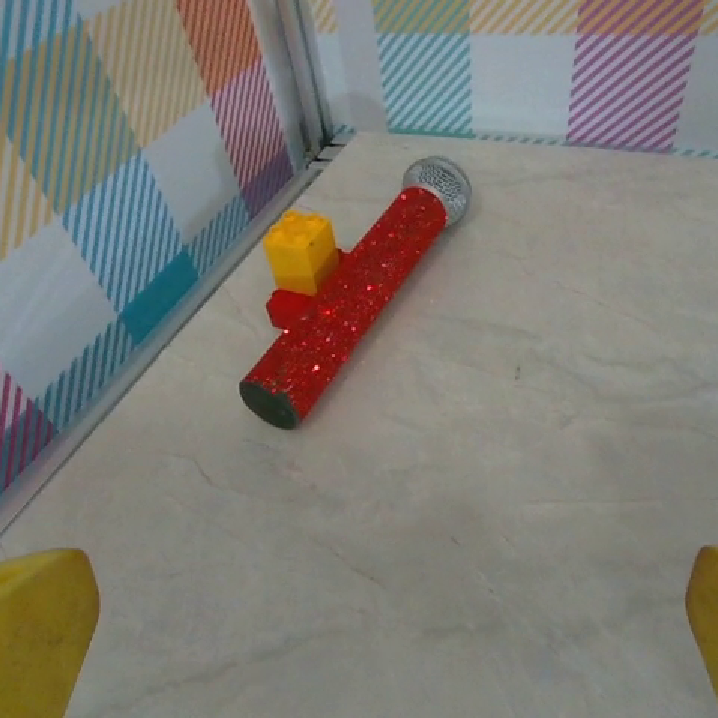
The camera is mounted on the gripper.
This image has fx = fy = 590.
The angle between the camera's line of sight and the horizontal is 45°.
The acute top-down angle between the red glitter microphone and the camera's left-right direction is 57°.
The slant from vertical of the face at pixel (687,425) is 90°.
